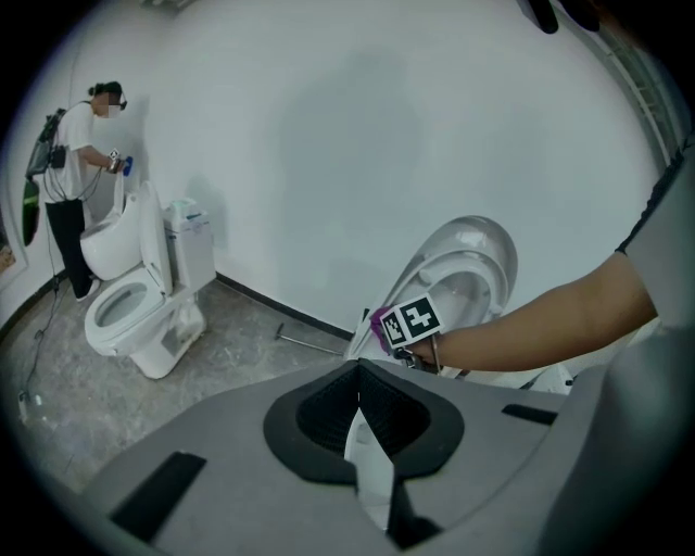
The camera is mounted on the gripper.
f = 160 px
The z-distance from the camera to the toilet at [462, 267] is 37 centimeters.
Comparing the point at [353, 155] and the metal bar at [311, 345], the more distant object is the metal bar at [311, 345].
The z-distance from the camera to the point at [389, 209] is 66 centimeters.
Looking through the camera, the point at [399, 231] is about 70 centimeters away.
